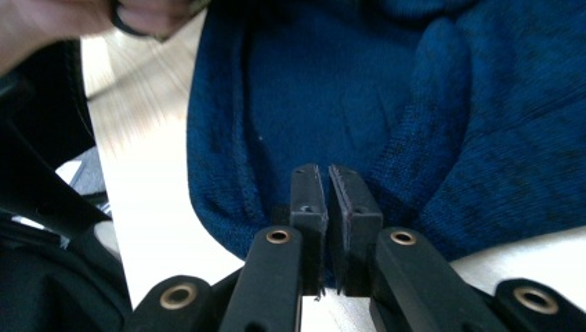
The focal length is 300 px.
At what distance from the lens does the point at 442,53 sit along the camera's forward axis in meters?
0.134

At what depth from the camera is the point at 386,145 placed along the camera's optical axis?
0.117 metres

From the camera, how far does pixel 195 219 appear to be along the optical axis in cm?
15.9

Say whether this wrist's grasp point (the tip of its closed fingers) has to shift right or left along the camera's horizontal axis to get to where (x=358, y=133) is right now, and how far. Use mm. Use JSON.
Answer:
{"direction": "right", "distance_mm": 20}

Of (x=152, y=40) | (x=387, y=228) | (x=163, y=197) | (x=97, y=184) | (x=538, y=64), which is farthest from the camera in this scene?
(x=97, y=184)

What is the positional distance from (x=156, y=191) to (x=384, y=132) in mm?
137

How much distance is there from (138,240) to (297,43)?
150mm

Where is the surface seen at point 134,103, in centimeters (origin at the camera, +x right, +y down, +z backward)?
(-12.9, -5.1, -24.5)

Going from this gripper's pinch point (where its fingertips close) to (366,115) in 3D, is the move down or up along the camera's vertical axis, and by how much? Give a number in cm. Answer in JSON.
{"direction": "up", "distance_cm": 3.0}

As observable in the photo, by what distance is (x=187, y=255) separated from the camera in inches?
5.89

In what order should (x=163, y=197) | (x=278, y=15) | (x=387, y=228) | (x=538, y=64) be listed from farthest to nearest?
(x=278, y=15) → (x=163, y=197) → (x=538, y=64) → (x=387, y=228)

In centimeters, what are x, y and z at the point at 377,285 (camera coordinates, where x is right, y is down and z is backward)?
(1.9, 2.7, -6.8)

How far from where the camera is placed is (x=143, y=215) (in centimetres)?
17.6

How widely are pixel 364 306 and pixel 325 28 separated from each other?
0.156 metres

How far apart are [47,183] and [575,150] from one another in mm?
509

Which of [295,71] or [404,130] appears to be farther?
[295,71]

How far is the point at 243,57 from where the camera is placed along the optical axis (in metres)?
0.199

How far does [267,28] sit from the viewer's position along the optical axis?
20.7 cm

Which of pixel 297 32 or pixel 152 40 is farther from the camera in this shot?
pixel 152 40

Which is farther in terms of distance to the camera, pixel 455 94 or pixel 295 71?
pixel 295 71

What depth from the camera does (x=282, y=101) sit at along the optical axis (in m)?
0.171

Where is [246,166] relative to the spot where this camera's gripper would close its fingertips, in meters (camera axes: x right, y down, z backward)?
(-0.031, -0.006, -0.035)

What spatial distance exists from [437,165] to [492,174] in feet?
0.055

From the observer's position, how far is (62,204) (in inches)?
16.23

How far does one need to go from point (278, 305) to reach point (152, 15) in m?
0.159

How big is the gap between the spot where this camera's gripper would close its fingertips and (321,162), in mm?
24

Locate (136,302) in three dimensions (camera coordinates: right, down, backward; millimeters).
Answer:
(-78, 68, -148)
